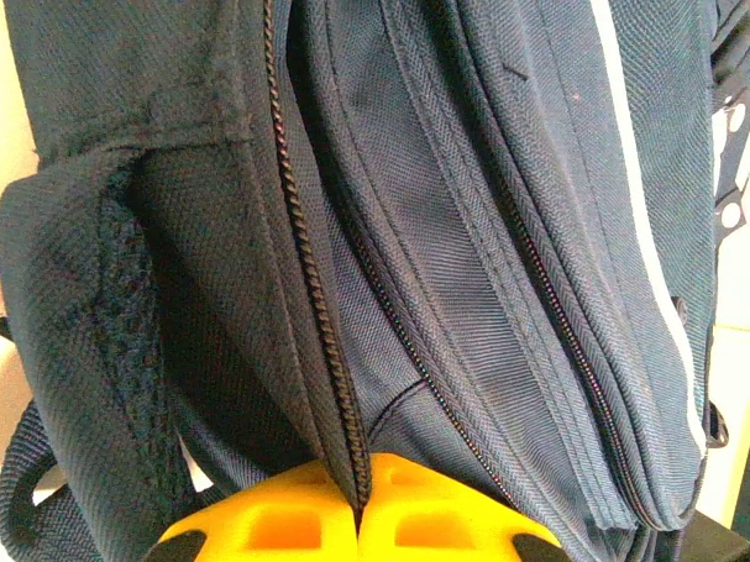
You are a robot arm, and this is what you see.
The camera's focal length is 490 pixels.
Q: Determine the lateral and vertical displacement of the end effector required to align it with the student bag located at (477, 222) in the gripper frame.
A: right: 0.022 m, up: 0.045 m
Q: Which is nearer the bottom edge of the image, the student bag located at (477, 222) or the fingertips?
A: the fingertips
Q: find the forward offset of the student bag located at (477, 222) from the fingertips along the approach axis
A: roughly 0.018 m
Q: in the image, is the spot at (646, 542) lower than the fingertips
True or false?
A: true
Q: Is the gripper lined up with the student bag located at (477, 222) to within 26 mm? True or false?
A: false
